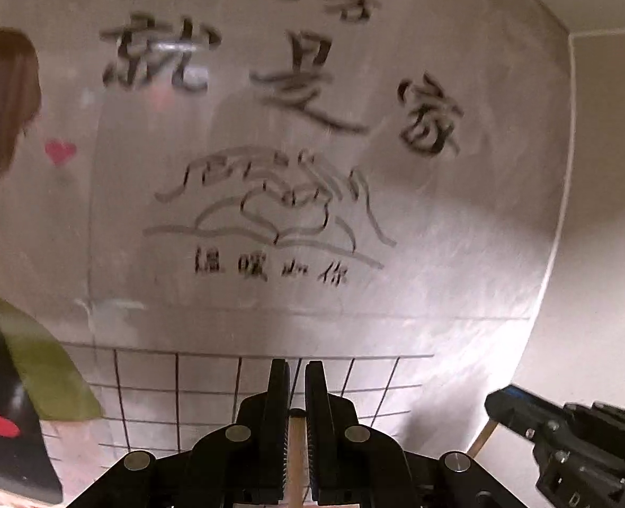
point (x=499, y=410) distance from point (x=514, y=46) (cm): 28.6
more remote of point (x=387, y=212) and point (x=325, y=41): point (x=387, y=212)
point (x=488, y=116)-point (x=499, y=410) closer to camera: point (x=499, y=410)
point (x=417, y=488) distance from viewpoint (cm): 5.7
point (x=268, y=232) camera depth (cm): 18.0
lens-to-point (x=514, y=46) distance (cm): 20.4
